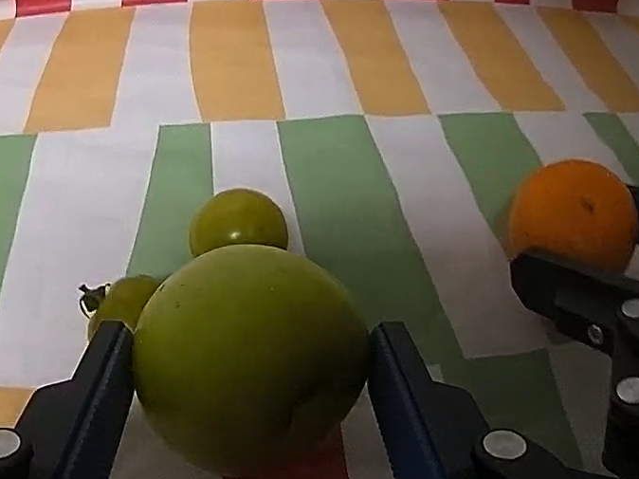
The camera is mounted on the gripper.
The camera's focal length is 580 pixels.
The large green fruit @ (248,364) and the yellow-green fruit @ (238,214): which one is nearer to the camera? large green fruit
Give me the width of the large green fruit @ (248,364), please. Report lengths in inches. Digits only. 1.8
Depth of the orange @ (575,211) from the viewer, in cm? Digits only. 14.4
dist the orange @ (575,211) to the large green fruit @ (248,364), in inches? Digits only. 4.1
